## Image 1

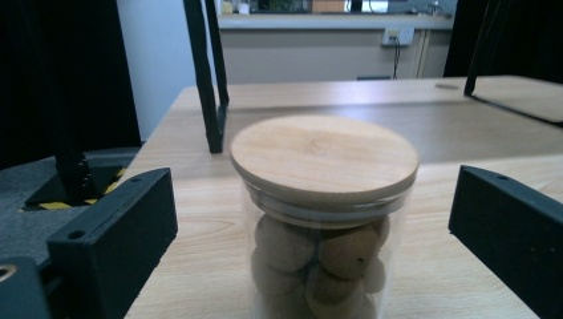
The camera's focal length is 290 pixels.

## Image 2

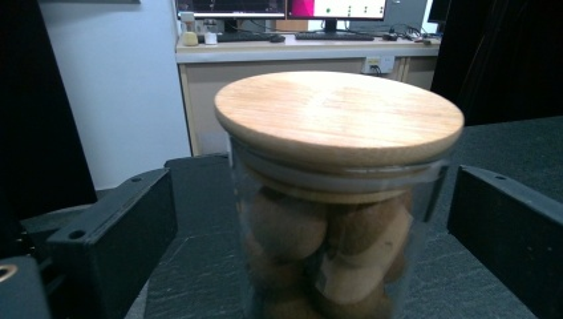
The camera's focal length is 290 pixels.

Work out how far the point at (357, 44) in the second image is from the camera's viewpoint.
154 centimeters
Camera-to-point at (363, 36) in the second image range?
169 centimeters
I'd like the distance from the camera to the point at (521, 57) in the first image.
141 centimeters
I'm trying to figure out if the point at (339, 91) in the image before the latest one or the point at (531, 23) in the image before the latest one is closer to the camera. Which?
The point at (339, 91) in the image before the latest one
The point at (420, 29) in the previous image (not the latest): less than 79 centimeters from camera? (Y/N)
N
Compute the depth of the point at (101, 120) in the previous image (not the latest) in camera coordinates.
147 centimeters
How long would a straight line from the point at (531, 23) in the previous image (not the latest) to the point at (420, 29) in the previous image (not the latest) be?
50 centimeters
